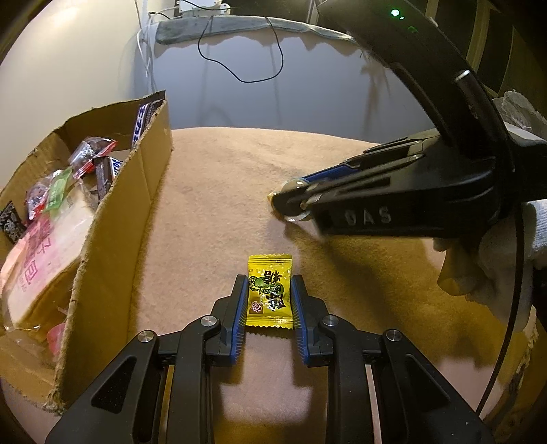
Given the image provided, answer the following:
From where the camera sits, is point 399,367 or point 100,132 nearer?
point 399,367

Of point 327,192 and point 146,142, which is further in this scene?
point 146,142

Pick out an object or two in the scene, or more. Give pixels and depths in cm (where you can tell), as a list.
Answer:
- black cable (248, 82)
- yellow snack packet (270, 293): 11.7 cm
- pink bread bag (38, 270)
- cardboard box (112, 218): 8.5 cm

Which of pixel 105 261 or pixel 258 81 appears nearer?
pixel 105 261

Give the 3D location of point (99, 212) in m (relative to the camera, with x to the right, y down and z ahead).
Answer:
(-0.078, -0.006, 0.072)

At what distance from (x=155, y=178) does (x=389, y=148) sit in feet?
0.603

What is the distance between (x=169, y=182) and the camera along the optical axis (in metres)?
0.176

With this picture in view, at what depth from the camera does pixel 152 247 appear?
5.28 inches

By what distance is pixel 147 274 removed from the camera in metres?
0.121

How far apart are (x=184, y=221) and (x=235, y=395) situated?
0.126 meters

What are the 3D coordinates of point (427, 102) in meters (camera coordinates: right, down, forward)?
(0.054, -0.042, 0.047)

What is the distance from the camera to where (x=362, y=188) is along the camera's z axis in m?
0.077

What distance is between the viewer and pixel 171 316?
108 mm

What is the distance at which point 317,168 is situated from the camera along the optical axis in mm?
216

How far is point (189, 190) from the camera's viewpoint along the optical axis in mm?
172

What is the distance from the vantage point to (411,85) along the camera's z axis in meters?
0.047

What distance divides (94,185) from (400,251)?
298mm

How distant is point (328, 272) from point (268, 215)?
0.210ft
